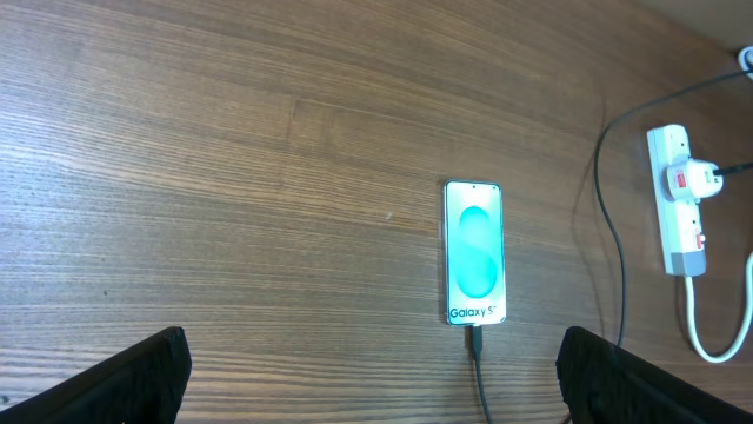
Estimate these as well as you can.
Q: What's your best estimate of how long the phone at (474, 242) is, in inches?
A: 5.7
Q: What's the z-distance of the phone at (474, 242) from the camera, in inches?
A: 15.5
